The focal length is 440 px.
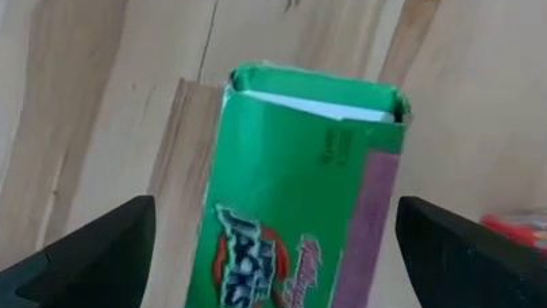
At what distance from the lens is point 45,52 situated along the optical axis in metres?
0.196

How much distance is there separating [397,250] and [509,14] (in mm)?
124

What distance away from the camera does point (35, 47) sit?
0.196m

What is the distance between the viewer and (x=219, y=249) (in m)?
0.085

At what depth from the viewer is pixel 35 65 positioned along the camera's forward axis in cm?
19.7

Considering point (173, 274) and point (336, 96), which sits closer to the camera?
point (336, 96)

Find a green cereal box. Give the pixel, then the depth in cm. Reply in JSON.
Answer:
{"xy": [293, 247], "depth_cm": 8.4}

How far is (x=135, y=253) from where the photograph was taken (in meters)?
0.090

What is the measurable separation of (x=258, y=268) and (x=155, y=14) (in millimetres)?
152

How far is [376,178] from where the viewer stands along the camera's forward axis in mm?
86

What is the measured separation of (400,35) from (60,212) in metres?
0.184

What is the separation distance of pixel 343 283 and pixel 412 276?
0.023 metres

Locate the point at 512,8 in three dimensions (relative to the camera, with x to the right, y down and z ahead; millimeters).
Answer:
(111, -68, 209)

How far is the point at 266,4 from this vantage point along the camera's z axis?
201 mm

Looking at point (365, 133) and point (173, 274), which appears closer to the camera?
point (365, 133)

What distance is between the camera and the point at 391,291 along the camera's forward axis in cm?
22.4

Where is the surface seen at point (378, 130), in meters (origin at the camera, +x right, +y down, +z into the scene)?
(0.020, -0.005, 0.084)
